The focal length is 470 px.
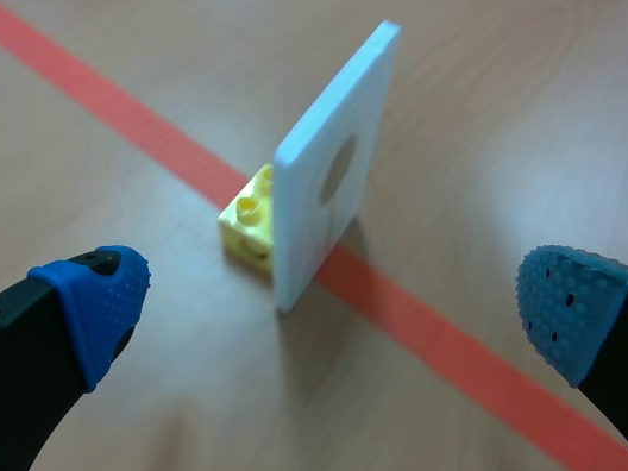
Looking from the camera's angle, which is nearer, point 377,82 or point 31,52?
point 377,82

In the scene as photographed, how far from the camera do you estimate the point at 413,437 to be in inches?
6.00

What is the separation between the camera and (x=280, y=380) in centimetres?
15.7

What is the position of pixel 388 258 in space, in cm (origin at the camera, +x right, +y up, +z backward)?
(2.9, -0.9, -18.7)

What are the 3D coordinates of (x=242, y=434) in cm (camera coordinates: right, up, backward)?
(-2.3, -6.4, -14.6)

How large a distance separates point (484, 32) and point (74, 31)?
0.23m

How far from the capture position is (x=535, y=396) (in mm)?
164

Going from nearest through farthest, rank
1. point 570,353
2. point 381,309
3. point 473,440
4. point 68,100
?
point 570,353, point 473,440, point 381,309, point 68,100

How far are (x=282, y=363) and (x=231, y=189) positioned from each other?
7.6 centimetres

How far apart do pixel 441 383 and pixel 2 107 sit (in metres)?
0.22

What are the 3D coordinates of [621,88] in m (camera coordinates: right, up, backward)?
(0.169, 0.081, -0.262)

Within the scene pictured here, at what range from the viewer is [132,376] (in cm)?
15.1

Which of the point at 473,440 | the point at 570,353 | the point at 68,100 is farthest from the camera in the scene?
the point at 68,100

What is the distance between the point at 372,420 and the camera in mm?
153

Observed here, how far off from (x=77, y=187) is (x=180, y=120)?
0.05 meters

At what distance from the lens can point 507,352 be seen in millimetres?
172

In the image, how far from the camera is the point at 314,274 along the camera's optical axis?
17.9 cm

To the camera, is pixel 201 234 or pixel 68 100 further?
pixel 68 100

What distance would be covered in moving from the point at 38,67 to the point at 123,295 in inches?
7.02

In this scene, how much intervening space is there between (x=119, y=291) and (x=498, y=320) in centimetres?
13.9

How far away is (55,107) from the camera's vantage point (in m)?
0.21

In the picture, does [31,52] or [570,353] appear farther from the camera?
[31,52]

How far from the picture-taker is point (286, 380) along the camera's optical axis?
157 millimetres
